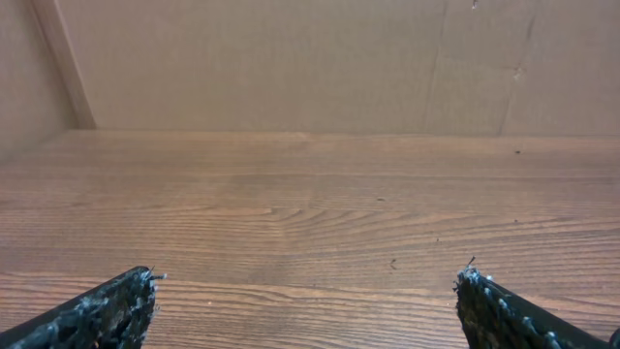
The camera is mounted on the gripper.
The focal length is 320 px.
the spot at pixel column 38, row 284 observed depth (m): 0.311
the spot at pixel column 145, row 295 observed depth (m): 0.090
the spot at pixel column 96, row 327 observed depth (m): 0.070
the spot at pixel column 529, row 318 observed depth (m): 0.067
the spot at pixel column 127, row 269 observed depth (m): 0.326
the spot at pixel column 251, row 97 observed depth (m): 0.604
